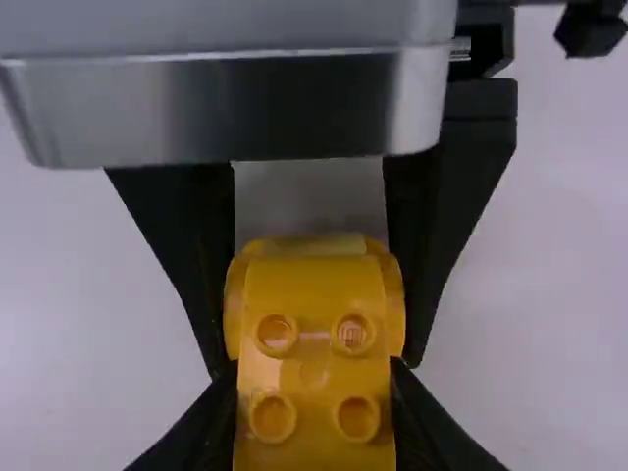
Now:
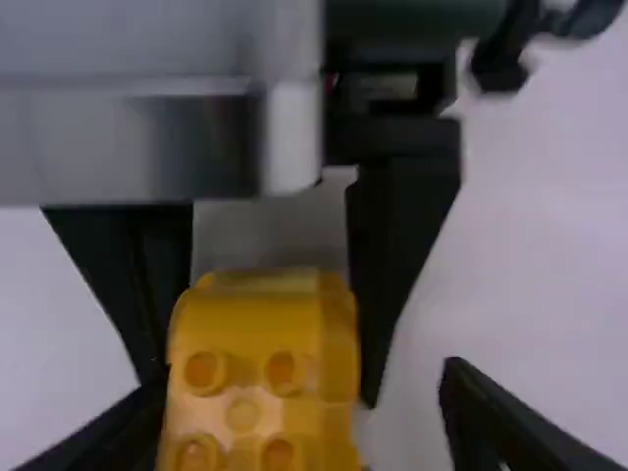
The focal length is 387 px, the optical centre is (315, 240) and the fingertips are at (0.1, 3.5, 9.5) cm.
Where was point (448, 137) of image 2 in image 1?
[507, 100]
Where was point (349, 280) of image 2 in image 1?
[388, 246]
